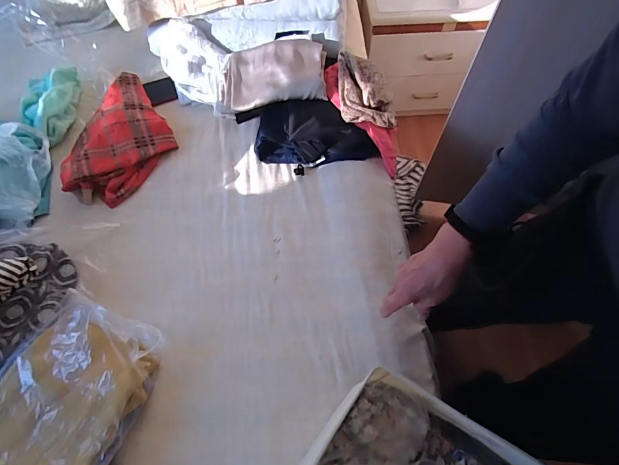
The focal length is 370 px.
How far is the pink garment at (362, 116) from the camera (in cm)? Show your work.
Edge pixels: (324, 71), (396, 166)
Real span: about 29.8 cm
Span in the image = sqrt((396 - 324)^2 + (166 - 71)^2) = 119 px
Distance = focal length * real span / span in the image = 370 * 29.8 / 119 = 92.7 cm
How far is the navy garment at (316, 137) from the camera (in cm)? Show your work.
Edge pixels: (254, 150), (379, 151)
Real span: about 30.6 cm
Span in the image = sqrt((379 - 254)^2 + (151 - 150)^2) = 125 px
Distance = focal length * real span / span in the image = 370 * 30.6 / 125 = 90.6 cm
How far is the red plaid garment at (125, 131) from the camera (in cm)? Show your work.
Edge pixels: (136, 74), (64, 191)
Real span: about 33.1 cm
Span in the image = sqrt((136 - 64)^2 + (191 - 74)^2) = 137 px
Distance = focal length * real span / span in the image = 370 * 33.1 / 137 = 89.4 cm
